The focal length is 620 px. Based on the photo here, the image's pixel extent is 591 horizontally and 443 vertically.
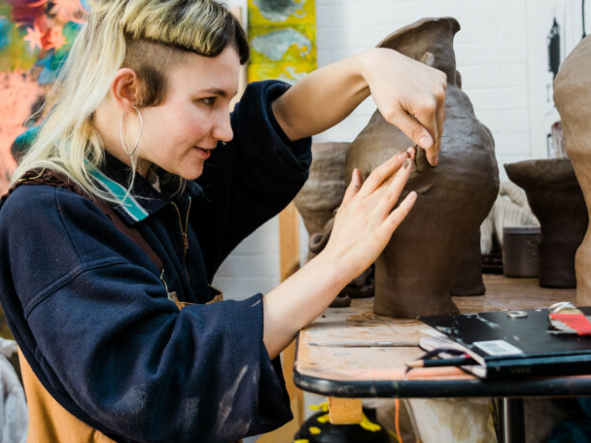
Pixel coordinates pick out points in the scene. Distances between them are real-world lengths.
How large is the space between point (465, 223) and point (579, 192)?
0.52 m

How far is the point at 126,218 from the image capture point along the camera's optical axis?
40.4 inches

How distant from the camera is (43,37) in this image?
2713 millimetres

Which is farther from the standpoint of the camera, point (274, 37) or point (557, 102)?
point (274, 37)

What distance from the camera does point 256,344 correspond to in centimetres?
83

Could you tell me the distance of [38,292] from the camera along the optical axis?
84 centimetres

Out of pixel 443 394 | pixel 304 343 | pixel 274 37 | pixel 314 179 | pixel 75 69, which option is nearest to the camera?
pixel 443 394

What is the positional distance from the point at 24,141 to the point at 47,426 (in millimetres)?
558

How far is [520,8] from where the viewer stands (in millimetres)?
2795

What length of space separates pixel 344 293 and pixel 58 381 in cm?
67

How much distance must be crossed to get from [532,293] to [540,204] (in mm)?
223

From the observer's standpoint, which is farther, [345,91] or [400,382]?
[345,91]

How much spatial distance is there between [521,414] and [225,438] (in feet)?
1.39

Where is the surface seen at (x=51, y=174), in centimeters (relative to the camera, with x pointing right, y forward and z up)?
(-38, 95, 7)

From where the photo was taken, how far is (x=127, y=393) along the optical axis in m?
0.78

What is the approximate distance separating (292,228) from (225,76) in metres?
1.78

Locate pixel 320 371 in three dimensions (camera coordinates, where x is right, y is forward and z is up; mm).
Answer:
(30, 764, -182)

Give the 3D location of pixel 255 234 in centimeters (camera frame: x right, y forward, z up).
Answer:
(-19, 284, -6)

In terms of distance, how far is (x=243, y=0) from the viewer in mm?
2871

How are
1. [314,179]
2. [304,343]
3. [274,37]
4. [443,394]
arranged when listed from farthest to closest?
[274,37], [314,179], [304,343], [443,394]

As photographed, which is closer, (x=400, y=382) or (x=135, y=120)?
(x=400, y=382)

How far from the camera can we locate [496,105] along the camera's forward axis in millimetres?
2821

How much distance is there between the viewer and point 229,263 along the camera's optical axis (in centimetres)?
285
